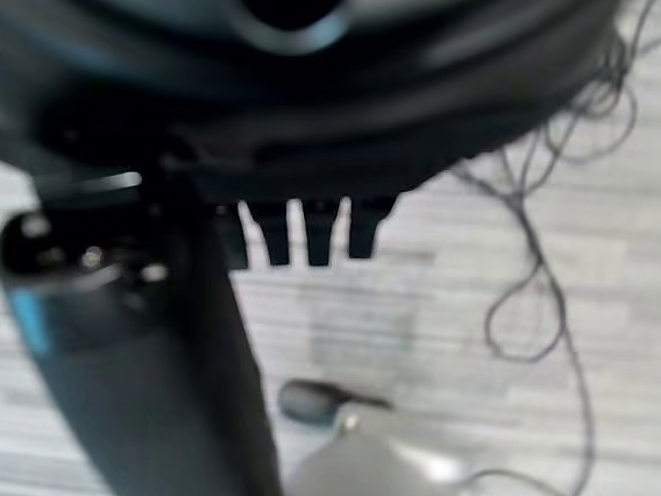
Need depth of point (x=129, y=255) from the camera.

5.1 centimetres.

Which lies at a shorter distance from the camera: point (x=495, y=438) or point (x=336, y=150)?

Point (x=336, y=150).

Of point (x=509, y=247) and point (x=132, y=320), which lies nearer to the camera?

Point (x=132, y=320).

